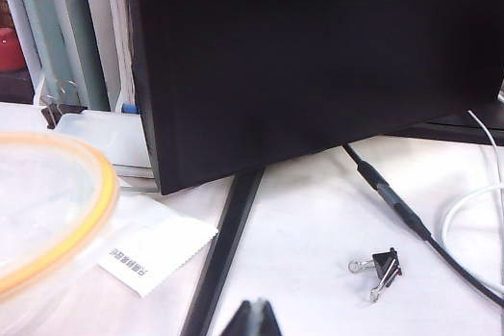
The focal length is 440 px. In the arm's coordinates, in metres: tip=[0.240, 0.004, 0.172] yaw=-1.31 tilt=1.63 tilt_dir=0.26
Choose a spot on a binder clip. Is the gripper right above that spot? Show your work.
Binder clip: pixel (377, 263)
Where the gripper would land: below the picture
Gap right in the picture: about 0.071 m
Gap up in the picture: about 0.164 m
Picture right, in the arm's axes = (cos(yaw), sin(yaw)) = (cos(-1.31), sin(-1.31)) = (0.258, -0.966)
Picture up, in the arm's axes = (-sin(yaw), cos(yaw)) = (0.966, 0.258)
Move = gap right * picture right + gap up * picture up = 0.071 * (0.258, -0.966) + 0.164 * (0.966, 0.258) = (0.177, -0.026) m
Target = tip + move = (0.240, 0.004) + (0.177, -0.026) = (0.417, -0.022) m
Length of the move = sqrt(0.177^2 + (-0.026)^2) = 0.179 m
Lined up (within 0.02 m)? 0.179 >= 0.02, so no
